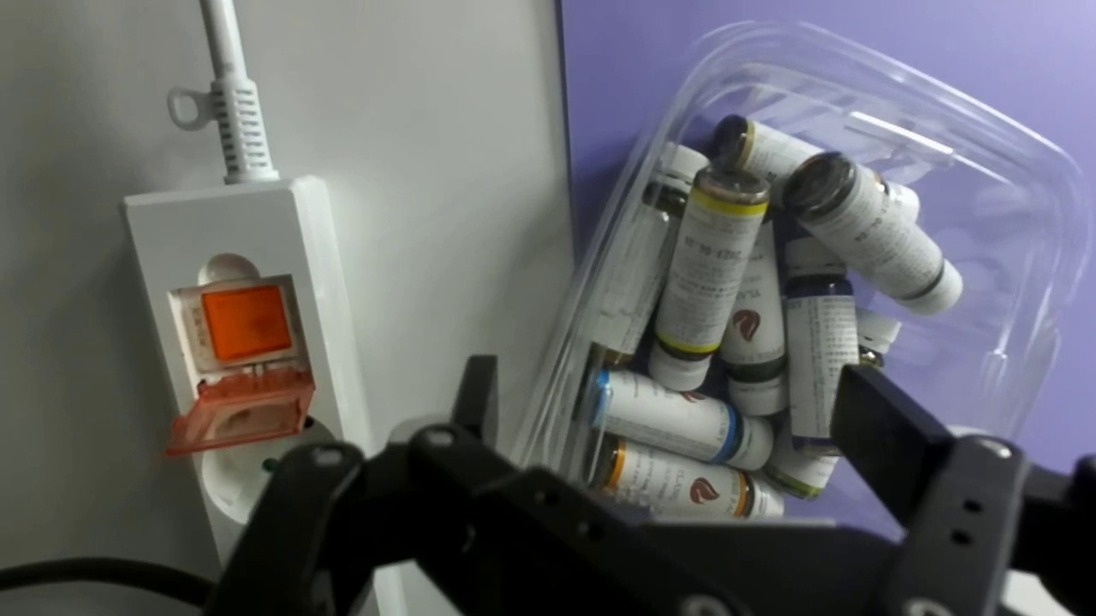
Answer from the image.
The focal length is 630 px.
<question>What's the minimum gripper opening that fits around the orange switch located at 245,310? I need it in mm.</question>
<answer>21</answer>
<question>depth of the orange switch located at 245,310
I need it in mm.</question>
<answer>182</answer>
